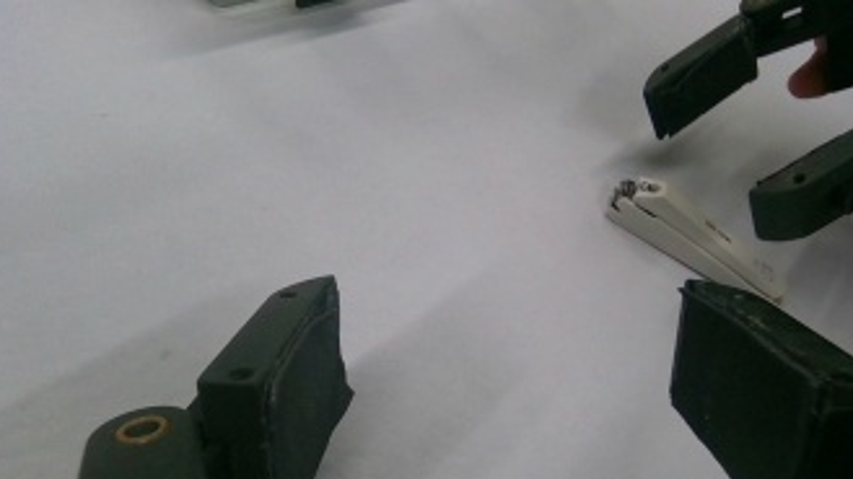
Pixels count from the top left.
**Is the small clip at [652, 211]'s width under 4cm?**
yes

**How long do you think the small clip at [652, 211] is? A rough figure will do. Reply in plain English.**
Somewhere around 7cm.

**From this vantage point, how far off is the small clip at [652, 211]? A rough figure will do. Reply in plain English.**
Depth: 18cm.

